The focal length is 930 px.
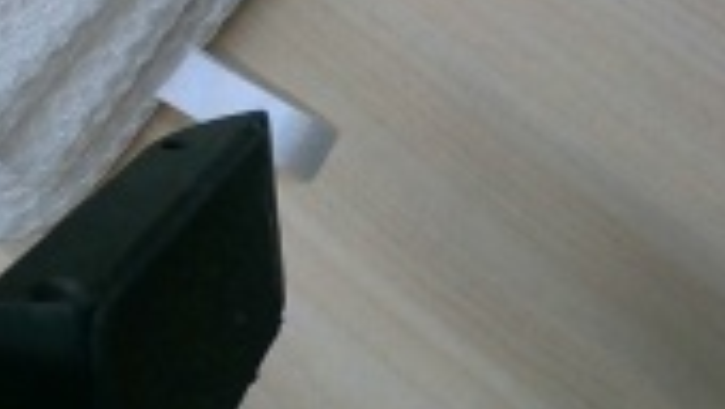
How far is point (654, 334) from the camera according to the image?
0.494ft

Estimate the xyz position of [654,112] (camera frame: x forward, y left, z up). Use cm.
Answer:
(15.4, -5.0, 1.5)

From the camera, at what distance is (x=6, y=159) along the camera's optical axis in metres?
0.194

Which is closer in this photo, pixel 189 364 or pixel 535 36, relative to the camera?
pixel 189 364

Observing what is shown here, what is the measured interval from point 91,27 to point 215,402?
118mm

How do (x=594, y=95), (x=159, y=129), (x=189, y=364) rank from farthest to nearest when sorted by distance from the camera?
(x=159, y=129) → (x=594, y=95) → (x=189, y=364)

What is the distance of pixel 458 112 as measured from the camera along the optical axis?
0.165 m

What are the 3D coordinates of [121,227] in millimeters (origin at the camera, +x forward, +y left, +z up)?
(80, 19, -2)

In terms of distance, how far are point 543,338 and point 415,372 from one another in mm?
23

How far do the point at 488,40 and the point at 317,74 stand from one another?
3.2 cm

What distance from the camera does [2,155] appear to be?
7.64 inches

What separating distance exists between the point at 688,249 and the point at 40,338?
0.110m

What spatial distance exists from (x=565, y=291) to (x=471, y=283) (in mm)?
16

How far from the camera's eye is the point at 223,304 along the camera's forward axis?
90mm

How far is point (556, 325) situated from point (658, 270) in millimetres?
20

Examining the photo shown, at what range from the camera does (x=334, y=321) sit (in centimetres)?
16.9

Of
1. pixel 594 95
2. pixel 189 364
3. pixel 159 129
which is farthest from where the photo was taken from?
pixel 159 129

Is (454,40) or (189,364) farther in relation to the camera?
(454,40)

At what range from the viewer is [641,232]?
6.01 inches

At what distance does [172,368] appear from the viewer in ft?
0.267

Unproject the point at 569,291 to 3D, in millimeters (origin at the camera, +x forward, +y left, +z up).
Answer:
(156, -35, -15)

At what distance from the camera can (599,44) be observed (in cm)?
15.8
